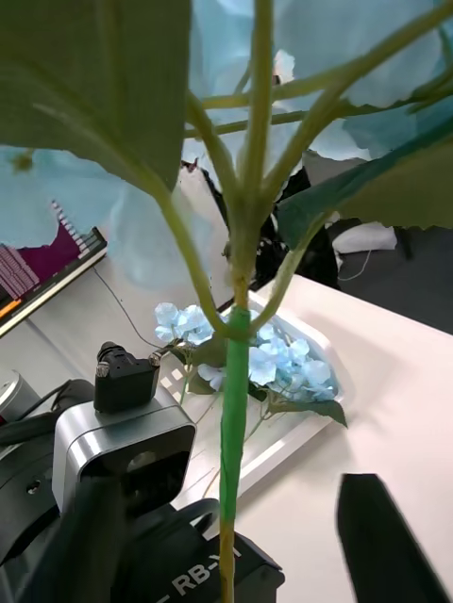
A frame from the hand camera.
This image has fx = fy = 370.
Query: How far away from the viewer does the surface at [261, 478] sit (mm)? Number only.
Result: 521
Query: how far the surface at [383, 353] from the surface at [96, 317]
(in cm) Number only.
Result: 184.7
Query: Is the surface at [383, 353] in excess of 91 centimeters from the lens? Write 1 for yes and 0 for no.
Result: 0
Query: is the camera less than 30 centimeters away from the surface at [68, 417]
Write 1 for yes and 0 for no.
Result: 1
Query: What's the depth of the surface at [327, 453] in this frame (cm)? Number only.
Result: 50.3
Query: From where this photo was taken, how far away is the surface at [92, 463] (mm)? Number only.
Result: 106
